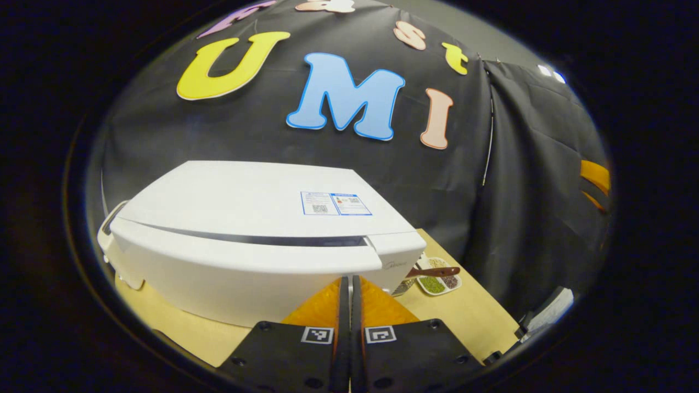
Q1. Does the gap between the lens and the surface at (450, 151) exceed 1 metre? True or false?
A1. false

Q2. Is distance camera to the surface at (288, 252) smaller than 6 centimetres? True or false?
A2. false

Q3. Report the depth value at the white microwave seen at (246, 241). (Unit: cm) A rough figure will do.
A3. 14 centimetres

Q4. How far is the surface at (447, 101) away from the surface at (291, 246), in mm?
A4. 839 millimetres

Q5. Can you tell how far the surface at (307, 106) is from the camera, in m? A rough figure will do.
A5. 0.43 metres

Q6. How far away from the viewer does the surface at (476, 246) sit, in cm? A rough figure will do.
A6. 71 centimetres

